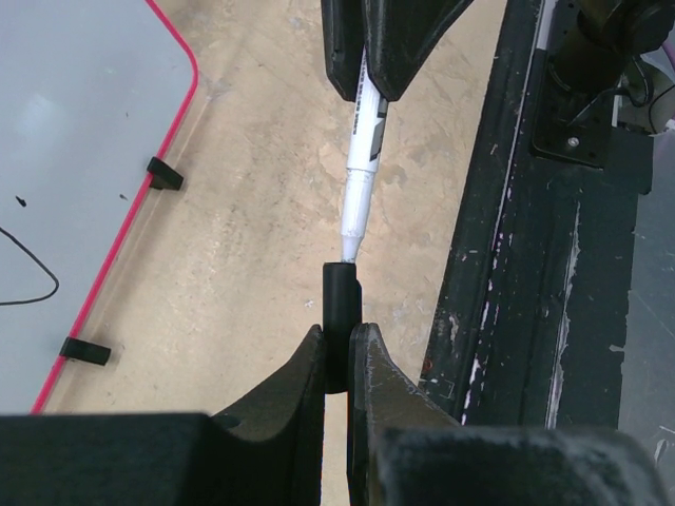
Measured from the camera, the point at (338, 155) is 16.0 inches away.
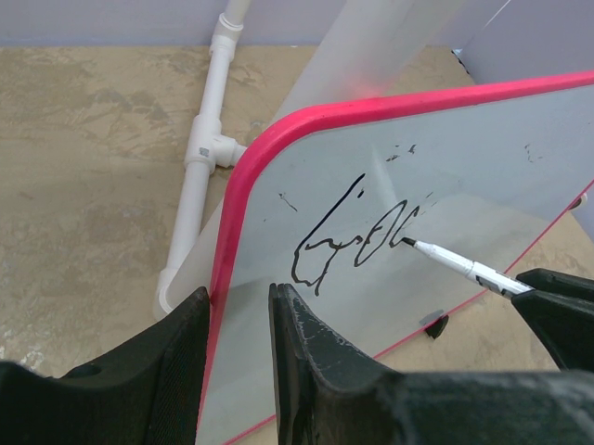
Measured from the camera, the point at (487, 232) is 11.4 inches away.
